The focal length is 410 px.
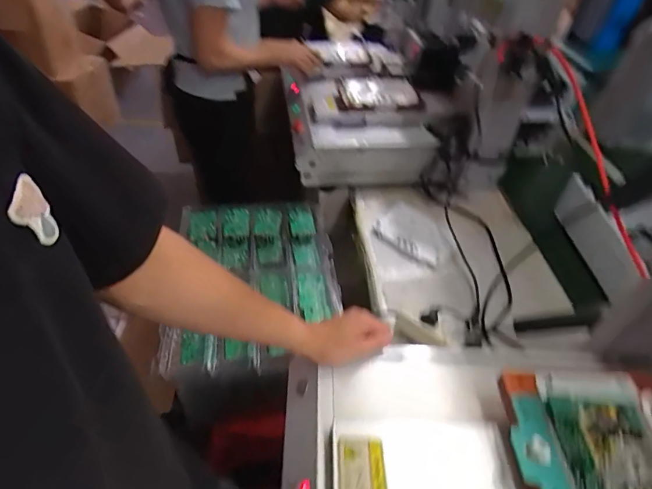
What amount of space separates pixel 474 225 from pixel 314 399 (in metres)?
0.657

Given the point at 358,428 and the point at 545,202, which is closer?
the point at 358,428

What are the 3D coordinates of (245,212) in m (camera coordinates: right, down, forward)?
(-0.205, -0.082, 1.041)

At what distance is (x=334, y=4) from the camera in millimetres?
1741

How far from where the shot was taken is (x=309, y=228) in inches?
41.76

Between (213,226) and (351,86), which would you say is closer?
(213,226)

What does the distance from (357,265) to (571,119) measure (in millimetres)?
758

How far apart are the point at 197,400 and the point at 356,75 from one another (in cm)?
93.9

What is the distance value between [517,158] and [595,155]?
0.761 feet

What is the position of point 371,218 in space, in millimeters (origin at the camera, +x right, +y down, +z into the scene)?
(113, -66, 1015)

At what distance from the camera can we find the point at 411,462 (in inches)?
18.13

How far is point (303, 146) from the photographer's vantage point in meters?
1.025

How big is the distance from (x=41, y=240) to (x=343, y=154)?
2.741ft

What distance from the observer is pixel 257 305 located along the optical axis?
0.488 m

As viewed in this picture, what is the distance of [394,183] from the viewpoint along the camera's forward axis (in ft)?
3.611

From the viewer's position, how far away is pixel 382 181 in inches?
43.45

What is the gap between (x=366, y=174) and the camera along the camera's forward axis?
1085mm

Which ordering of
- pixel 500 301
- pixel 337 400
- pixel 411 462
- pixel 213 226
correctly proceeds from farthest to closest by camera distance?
pixel 213 226 > pixel 500 301 > pixel 337 400 > pixel 411 462

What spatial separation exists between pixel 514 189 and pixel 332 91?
0.686m

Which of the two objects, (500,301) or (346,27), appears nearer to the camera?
(500,301)

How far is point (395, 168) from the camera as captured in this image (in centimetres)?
106.6

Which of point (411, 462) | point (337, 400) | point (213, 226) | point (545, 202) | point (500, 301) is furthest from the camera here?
point (545, 202)

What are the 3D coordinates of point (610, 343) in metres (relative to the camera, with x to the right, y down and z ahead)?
(0.425, 0.147, 0.612)
